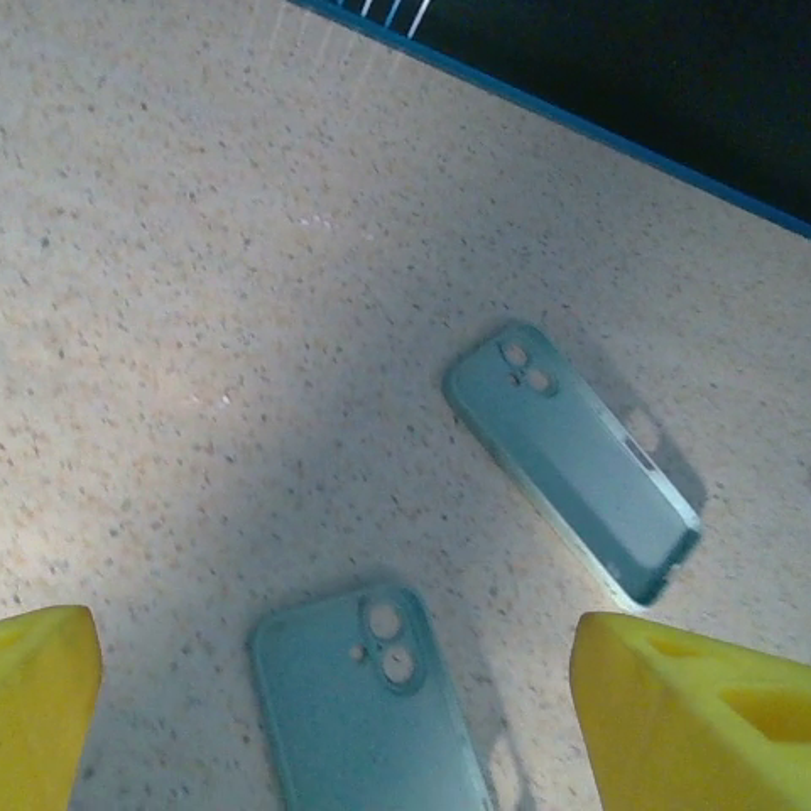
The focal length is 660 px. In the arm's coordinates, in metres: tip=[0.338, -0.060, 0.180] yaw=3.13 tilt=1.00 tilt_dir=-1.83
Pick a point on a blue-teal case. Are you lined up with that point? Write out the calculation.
Blue-teal case: pixel (367, 712)
Going straight down, the gripper lands at: (164, 706)
Gap right in the picture ~ 0.077 m
Gap up in the picture ~ 0.000 m
Picture right, in the arm's axes = (cos(yaw), sin(yaw)) = (cos(3.13), sin(3.13)) = (-1.000, 0.012)
Picture up, in the arm's axes = (-sin(yaw), cos(yaw)) = (-0.012, -1.000)
Move = gap right * picture right + gap up * picture up = 0.077 * (-1.000, 0.012) + 0.000 * (-0.012, -1.000) = (-0.077, 0.001) m
Target = tip + move = (0.338, -0.060) + (-0.077, 0.001) = (0.261, -0.059) m
Length of the move = sqrt((-0.077)**2 + 0.001**2) = 0.077 m
Lined up (within 0.02 m)? 0.077 >= 0.02, so no
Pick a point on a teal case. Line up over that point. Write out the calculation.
Teal case: pixel (573, 462)
Going straight down, the gripper lands at: (164, 706)
Gap right in the picture ~ 0.197 m
Gap up in the picture ~ 0.121 m
Picture right, in the arm's axes = (cos(yaw), sin(yaw)) = (cos(3.13), sin(3.13)) = (-1.000, 0.012)
Picture up, in the arm's axes = (-sin(yaw), cos(yaw)) = (-0.012, -1.000)
Move = gap right * picture right + gap up * picture up = 0.197 * (-1.000, 0.012) + 0.121 * (-0.012, -1.000) = (-0.198, -0.119) m
Target = tip + move = (0.338, -0.060) + (-0.198, -0.119) = (0.140, -0.179) m
Length of the move = sqrt((-0.198)**2 + (-0.119)**2) = 0.231 m
Already lined up (within 0.02 m)? 0.231 >= 0.02, so no
